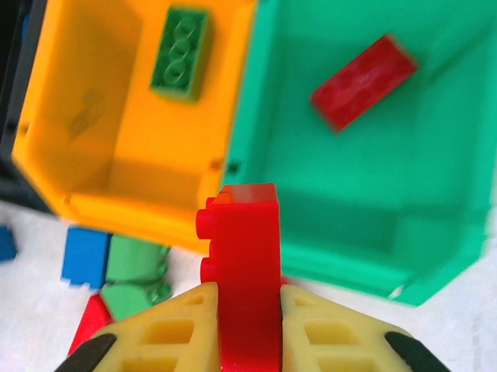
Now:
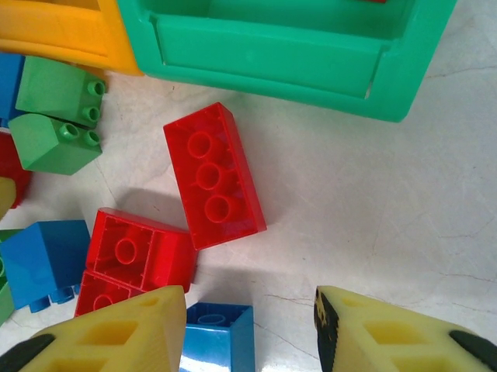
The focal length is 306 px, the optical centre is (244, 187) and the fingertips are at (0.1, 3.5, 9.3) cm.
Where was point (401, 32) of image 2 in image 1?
[424, 280]
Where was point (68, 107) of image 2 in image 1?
[149, 270]
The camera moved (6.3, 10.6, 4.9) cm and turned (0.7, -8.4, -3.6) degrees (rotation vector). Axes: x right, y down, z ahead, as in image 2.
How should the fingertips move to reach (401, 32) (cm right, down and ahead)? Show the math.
Match in image 1: (424, 280)
Lens distortion: small
With the camera's turn undone = (424, 280) rotated by (-0.7, 8.4, 3.6) degrees = (484, 308)
Shift in y = 308 − 32 = 276 px
Pixels from centre = 308 − 187 = 121 px
Depth = (focal length × move down − pixels from centre × move ahead) / shift = (306 × 10.6 − 121 × 4.9) / 276 = (3243.6 − 592.9) / 276 = 2650.7 / 276 = 9.6 cm
Right of the camera = (x − centre x) × depth / focal length = (401 − 244) × 9.6 / 306 = 4.9 cm
Down from the camera = (y − centre y) × depth / focal length = (32 − 187) × 9.6 / 306 = -4.9 cm
Offset = (right, down, depth) − fingertips = (4.9, -4.9, 9.6) − (0.1, 3.5, 9.3) = (4.8, -8.4, 0.3) cm
Between the fingers? no
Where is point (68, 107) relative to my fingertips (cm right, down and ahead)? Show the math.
Match in image 1: (149, 270)
Lens distortion: small
With the camera's turn undone = (149, 270) rotated by (-0.7, 8.4, 3.6) degrees = (191, 267)
Shift in y = 267 − 107 = 160 px
Pixels from centre = 267 − 187 = 80 px
Depth = (focal length × move down − pixels from centre × move ahead) / shift = (306 × 10.6 − 80 × 4.9) / 160 = (3243.6 − 392) / 160 = 2851.6 / 160 = 17.8 cm
Right of the camera ≈ -10.4 cm
Down from the camera ≈ -4.7 cm
Offset = (right, down, depth) − fingertips = (-10.4, -4.7, 17.8) − (0.1, 3.5, 9.3) = (-10.5, -8.2, 8.5) cm
Between the fingers? no
